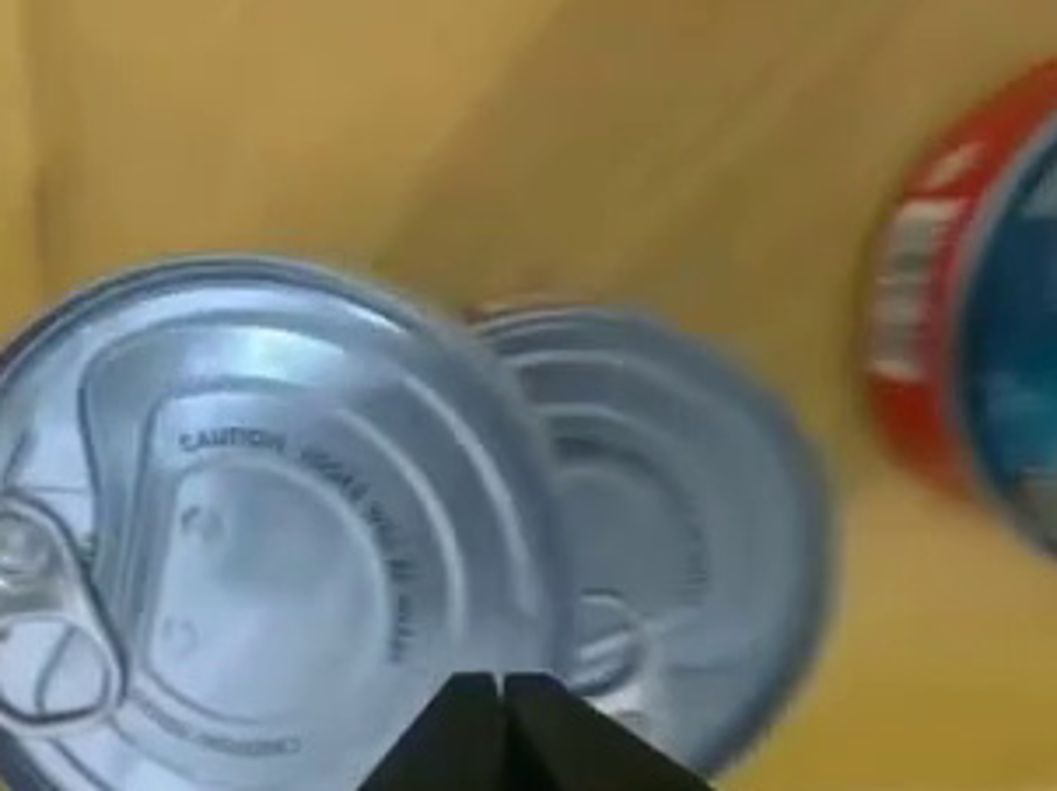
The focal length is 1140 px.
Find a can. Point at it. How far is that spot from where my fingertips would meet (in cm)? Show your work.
Where the fingertips would meet: at (512, 725), depth ≈ 11.0 cm
Can: at (691, 477), depth ≈ 17.5 cm
Ahead = object depth - fingertip depth = 17.5 - 11.0 = 6.5 cm
Right of the fingertips ≈ 3.4 cm
Down from the fingertips ≈ -2.7 cm
Total distance = √(ahead² + right² + down²) = √(6.5² + 3.4² + (-2.7)²) = 7.8 cm
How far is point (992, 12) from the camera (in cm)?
18.9
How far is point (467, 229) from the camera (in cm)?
19.2
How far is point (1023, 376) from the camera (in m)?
0.155
